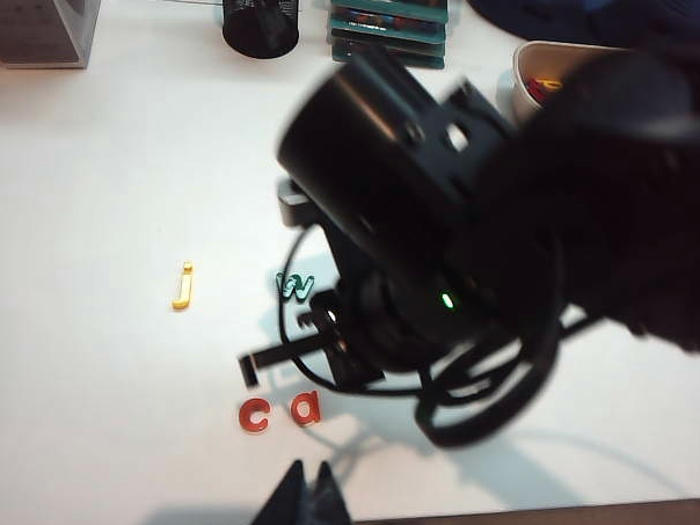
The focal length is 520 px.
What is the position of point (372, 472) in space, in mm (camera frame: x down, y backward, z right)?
(151, -378, 16)

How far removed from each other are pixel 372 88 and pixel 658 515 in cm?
39.4

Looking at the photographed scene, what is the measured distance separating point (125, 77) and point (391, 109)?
18.25 inches

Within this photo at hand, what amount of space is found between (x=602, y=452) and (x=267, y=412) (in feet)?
0.853

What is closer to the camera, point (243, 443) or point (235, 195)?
point (243, 443)

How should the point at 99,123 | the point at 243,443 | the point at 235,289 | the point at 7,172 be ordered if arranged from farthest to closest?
the point at 99,123, the point at 7,172, the point at 235,289, the point at 243,443

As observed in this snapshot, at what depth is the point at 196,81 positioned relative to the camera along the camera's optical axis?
55.0 centimetres

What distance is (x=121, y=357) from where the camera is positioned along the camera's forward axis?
399mm

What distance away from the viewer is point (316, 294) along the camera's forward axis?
0.973 ft

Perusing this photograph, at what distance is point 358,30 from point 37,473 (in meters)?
0.506

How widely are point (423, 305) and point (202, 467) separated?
259 millimetres

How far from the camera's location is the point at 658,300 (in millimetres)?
108

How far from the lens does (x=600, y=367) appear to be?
1.445ft

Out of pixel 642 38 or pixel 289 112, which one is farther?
pixel 642 38

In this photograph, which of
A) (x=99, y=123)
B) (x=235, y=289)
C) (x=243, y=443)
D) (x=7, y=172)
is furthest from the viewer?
(x=99, y=123)

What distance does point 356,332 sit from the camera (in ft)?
0.845

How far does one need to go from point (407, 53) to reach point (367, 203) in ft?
1.581

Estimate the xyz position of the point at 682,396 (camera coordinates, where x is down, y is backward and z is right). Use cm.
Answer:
(11.3, -43.6, 27.8)

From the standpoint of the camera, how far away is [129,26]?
22.76 inches

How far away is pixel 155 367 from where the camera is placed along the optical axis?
0.398m

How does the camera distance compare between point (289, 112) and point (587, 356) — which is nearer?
point (587, 356)

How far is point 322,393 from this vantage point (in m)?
0.402

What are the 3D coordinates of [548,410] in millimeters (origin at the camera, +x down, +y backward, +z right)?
(118, -416, 158)
